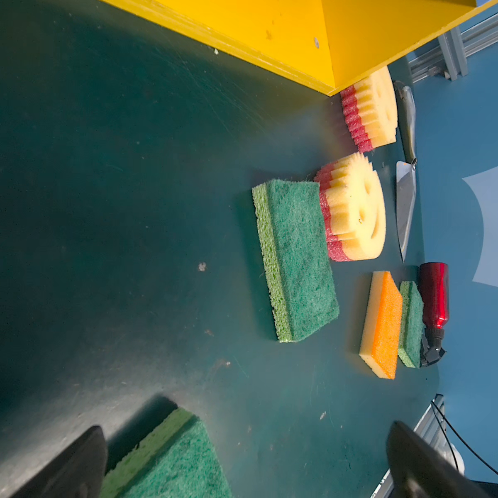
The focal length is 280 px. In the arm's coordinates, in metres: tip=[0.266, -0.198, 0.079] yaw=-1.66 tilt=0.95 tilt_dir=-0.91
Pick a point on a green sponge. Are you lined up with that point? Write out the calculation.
Green sponge: at (292, 235)
Where the gripper would land if lowered vertically: (141, 397)
Gap right in the image ≈ 0.105 m
Gap up in the image ≈ 0.094 m
Image right, in the arm's axes = (cos(yaw), sin(yaw)) = (cos(-1.66), sin(-1.66)) = (-0.089, -0.996)
Image up, in the arm's axes = (-sin(yaw), cos(yaw)) = (0.996, -0.089)
Move = gap right * image right + gap up * image up = 0.105 * (-0.089, -0.996) + 0.094 * (0.996, -0.089) = (0.084, -0.113) m
New position = tip + move = (0.266, -0.198) + (0.084, -0.113) = (0.350, -0.311) m
Distance to move = sqrt(0.084^2 + (-0.113)^2) = 0.141 m
Lined up (within 0.02 m)? 0.141 >= 0.02, so no
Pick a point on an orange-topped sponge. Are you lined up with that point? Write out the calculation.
Orange-topped sponge: at (383, 313)
Where the gripper would land if lowered vertically: (141, 397)
Gap right in the image ≈ 0.305 m
Gap up in the image ≈ 0.039 m
Image right, in the arm's axes = (cos(yaw), sin(yaw)) = (cos(-1.66), sin(-1.66)) = (-0.089, -0.996)
Image up, in the arm's axes = (-sin(yaw), cos(yaw)) = (0.996, -0.089)
Move = gap right * image right + gap up * image up = 0.305 * (-0.089, -0.996) + 0.039 * (0.996, -0.089) = (0.012, -0.307) m
New position = tip + move = (0.266, -0.198) + (0.012, -0.307) = (0.278, -0.505) m
Distance to move = sqrt(0.012^2 + (-0.307)^2) = 0.307 m
Lined up (within 0.02 m)? 0.307 >= 0.02, so no
